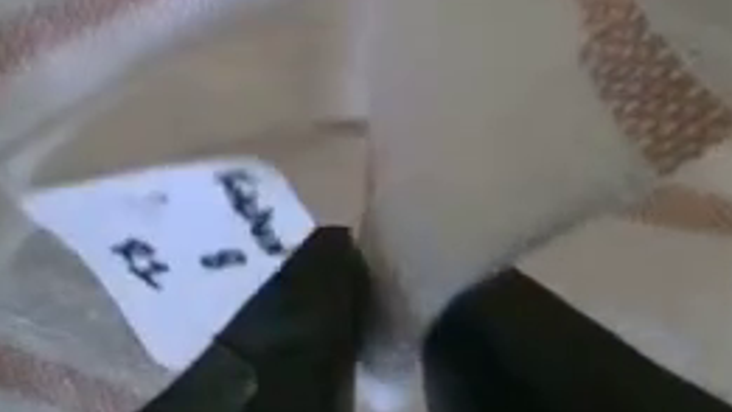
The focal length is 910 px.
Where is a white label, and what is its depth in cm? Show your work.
Pixel: (169, 231)
Edges: (102, 283), (246, 158)
Apparent size = √((246 - 102)² + (283 - 158)²) = 191 px
True size ≈ 2.8 cm
Depth = focal length × true size / apparent size = 910 × 2.8 / 191 = 13.3 cm
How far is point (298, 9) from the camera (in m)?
0.144
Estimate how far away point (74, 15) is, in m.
0.132
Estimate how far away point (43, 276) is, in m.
0.133
